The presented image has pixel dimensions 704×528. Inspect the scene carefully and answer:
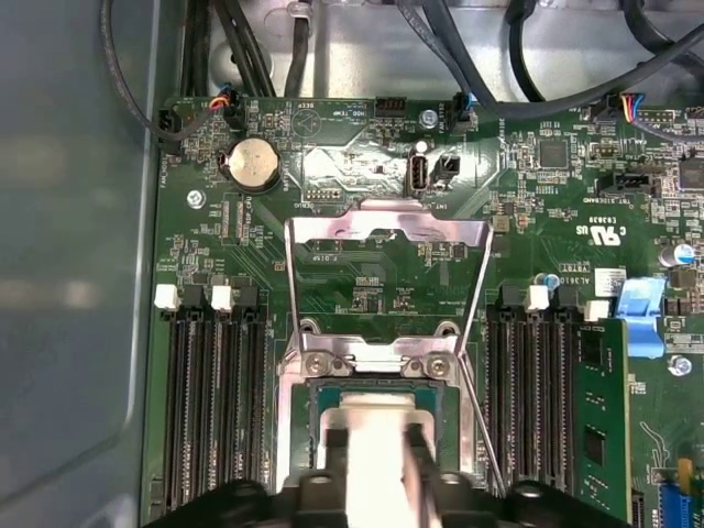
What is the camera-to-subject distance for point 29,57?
10.8 centimetres

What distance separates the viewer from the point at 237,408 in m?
0.168

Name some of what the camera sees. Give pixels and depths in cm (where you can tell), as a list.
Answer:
- cpu cover (385,228)
- green board (363,286): 17.4 cm

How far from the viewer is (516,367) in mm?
168

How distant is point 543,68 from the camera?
0.646 feet

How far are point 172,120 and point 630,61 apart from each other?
0.203 meters

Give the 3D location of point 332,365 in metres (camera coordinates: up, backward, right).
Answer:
(-0.037, -0.166, -0.006)

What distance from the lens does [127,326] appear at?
160 millimetres

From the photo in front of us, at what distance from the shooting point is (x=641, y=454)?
169 mm

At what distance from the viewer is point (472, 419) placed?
0.168 metres

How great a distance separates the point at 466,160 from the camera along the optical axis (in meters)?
0.179

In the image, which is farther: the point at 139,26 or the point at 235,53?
the point at 235,53

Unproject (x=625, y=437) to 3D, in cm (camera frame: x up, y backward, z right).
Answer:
(-5.4, -13.8, 8.8)

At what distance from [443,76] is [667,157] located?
0.100m

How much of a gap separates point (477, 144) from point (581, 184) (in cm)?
4.5

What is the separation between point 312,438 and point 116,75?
143mm

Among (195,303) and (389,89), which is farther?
(389,89)
